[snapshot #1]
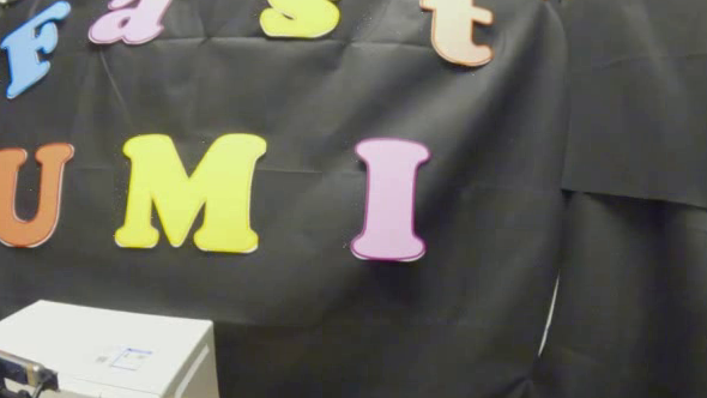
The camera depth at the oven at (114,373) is 0.41 m.
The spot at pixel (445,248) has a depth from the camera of 0.88 m.
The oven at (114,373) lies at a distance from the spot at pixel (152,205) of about 0.53 m.
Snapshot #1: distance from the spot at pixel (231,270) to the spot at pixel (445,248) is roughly 0.51 m
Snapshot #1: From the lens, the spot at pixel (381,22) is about 0.92 m away.
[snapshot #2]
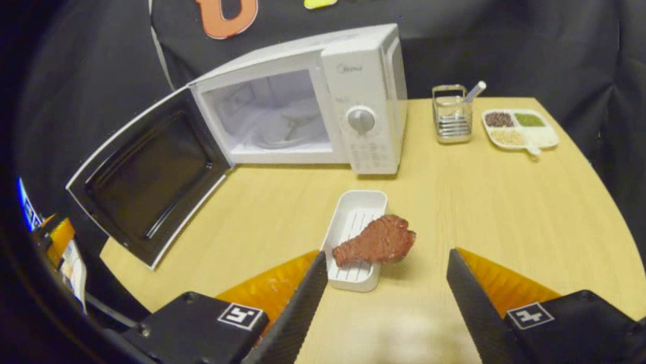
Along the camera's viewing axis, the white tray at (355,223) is 0.35 m out.
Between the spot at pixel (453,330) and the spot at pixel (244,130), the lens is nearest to the spot at pixel (453,330).
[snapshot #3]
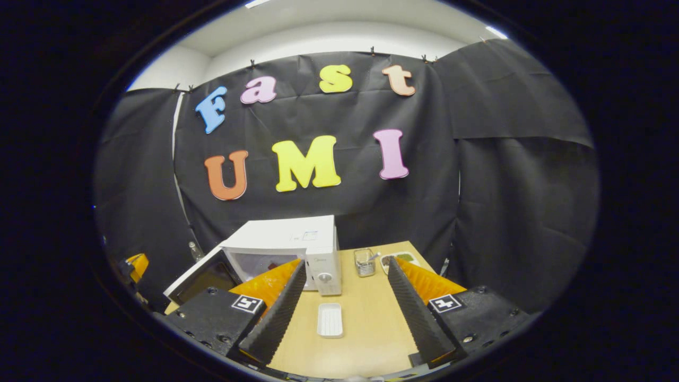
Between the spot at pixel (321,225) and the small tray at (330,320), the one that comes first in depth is the small tray at (330,320).
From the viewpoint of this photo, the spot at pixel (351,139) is 0.89 m away.
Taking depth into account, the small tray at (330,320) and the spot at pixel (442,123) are 1.26 m apart.
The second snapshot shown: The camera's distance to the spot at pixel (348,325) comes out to 0.25 m.
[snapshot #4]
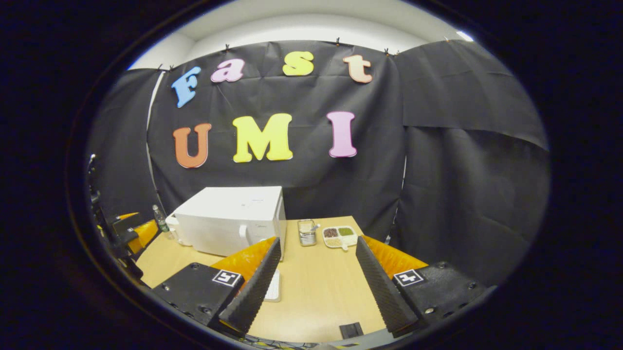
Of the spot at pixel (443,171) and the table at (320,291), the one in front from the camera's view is the table at (320,291).
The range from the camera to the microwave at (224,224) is 0.43 m.
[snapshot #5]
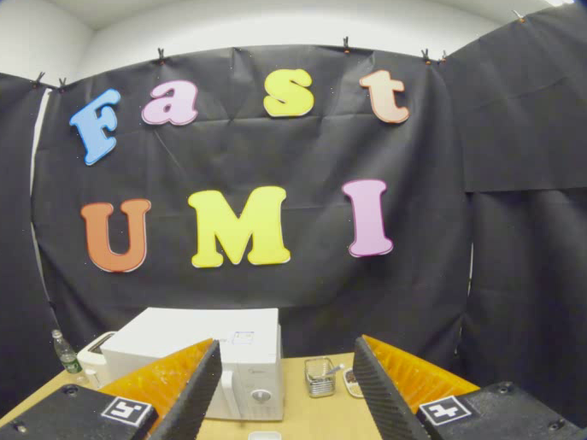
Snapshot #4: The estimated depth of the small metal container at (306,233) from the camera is 0.66 m.
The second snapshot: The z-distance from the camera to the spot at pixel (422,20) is 0.54 m.
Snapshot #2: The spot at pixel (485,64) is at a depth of 0.55 m.
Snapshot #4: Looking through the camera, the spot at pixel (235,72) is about 0.68 m away.
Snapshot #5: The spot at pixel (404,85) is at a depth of 1.01 m.
